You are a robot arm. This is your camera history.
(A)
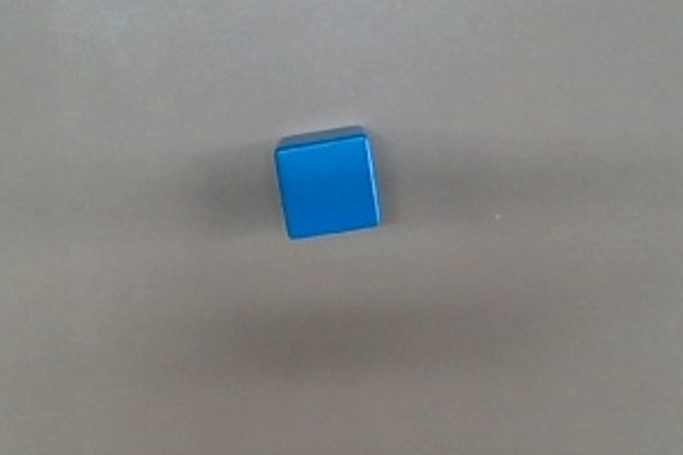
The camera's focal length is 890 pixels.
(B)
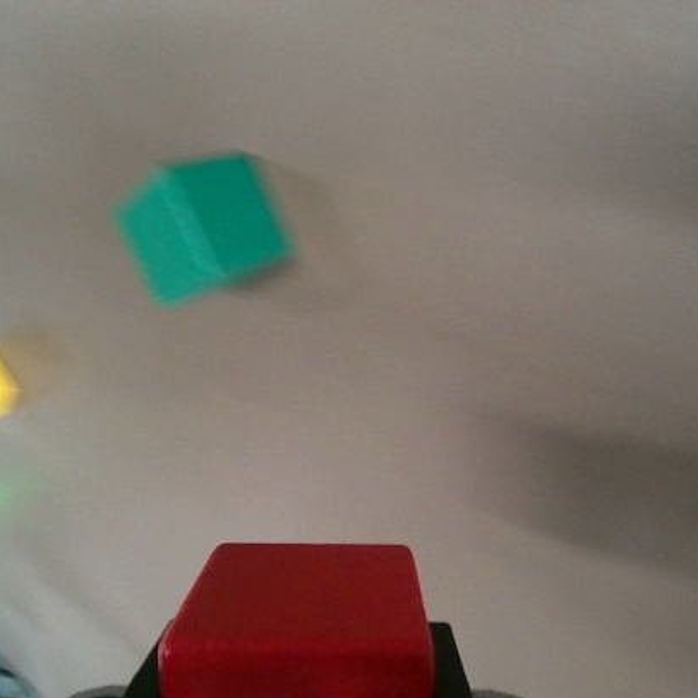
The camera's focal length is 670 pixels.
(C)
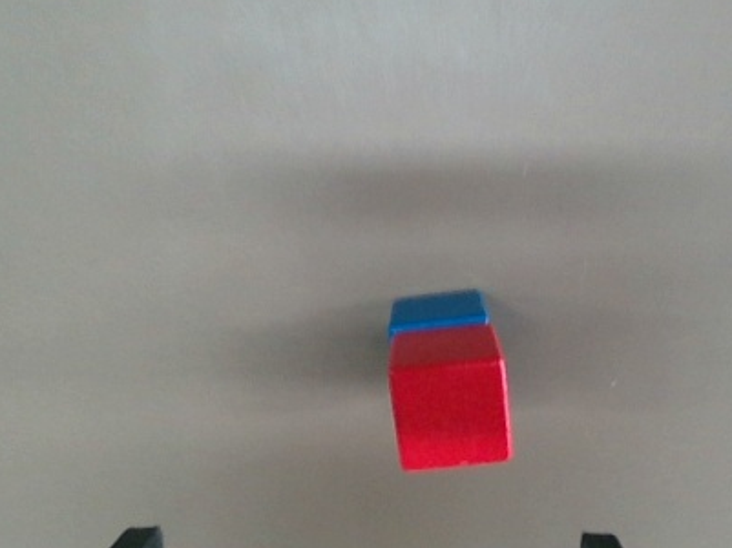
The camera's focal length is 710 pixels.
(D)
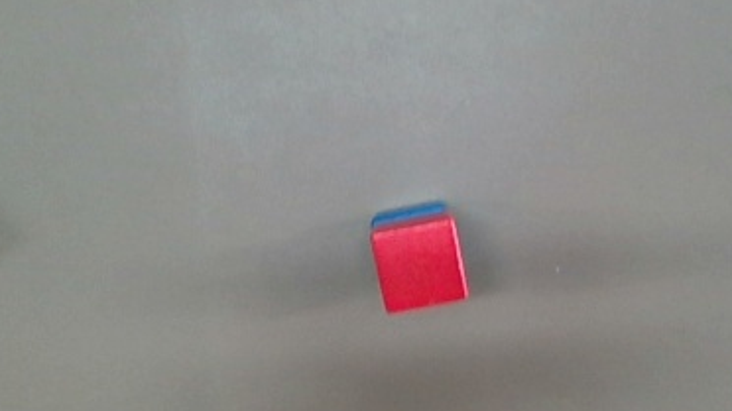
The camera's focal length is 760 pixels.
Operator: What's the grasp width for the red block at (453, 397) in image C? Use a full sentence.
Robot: From the image, the width of the red block at (453, 397) in image C is estimated at 5cm.
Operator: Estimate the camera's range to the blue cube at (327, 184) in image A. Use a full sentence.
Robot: The blue cube at (327, 184) in image A has a depth from the camera of 46cm.
